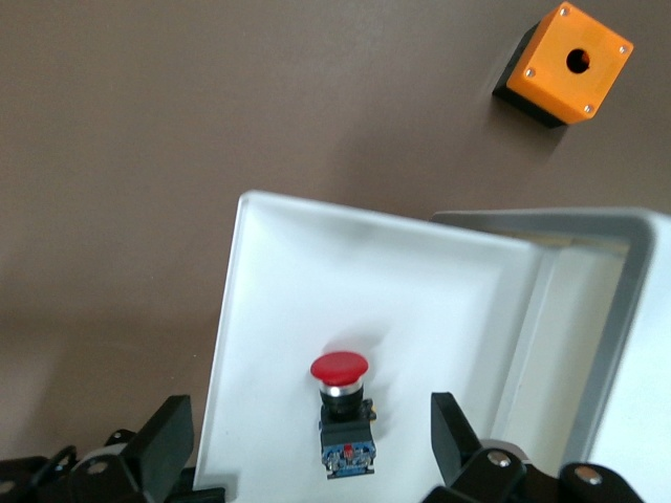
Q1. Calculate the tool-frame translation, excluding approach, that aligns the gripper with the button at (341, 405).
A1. Move the gripper 1.4 centimetres to the right and 4.8 centimetres down.

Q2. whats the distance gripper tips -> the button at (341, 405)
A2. 10.3 centimetres from the fingertips.

